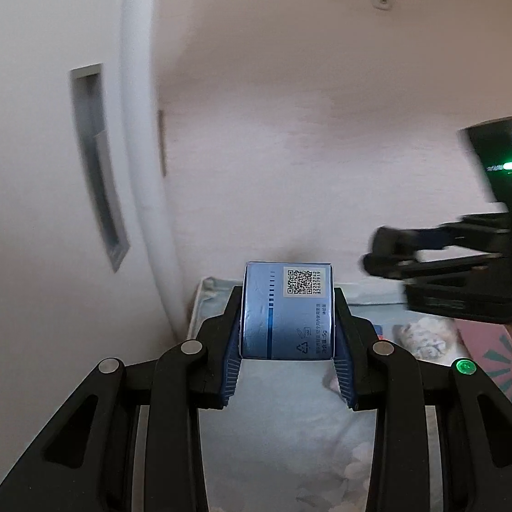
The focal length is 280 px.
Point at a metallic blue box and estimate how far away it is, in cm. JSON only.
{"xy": [287, 310], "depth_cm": 10.1}
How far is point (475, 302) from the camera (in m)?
0.11
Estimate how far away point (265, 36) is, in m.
0.27
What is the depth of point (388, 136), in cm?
33.3
